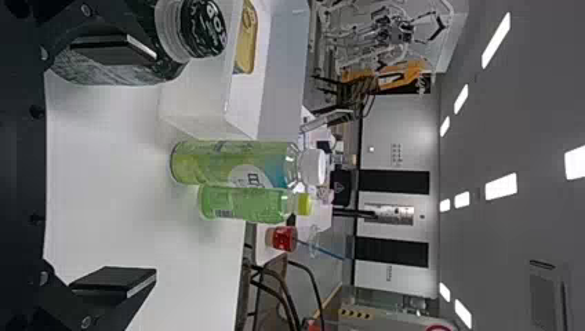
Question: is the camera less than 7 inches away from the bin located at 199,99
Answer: no

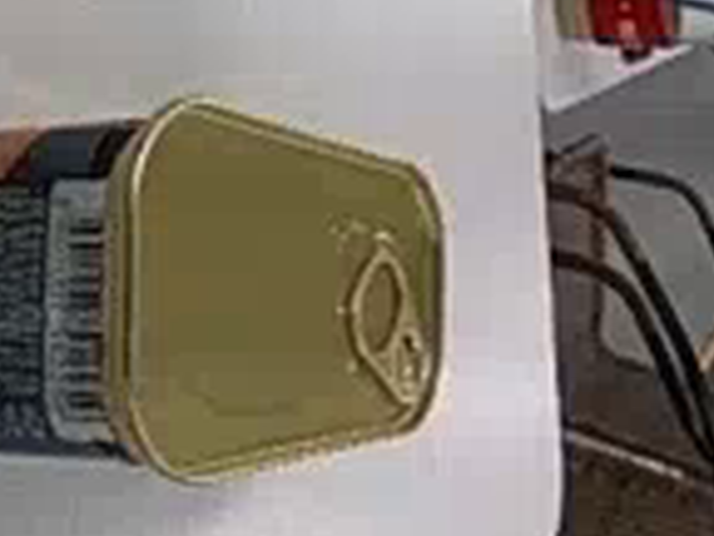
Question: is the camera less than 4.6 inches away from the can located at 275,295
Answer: no

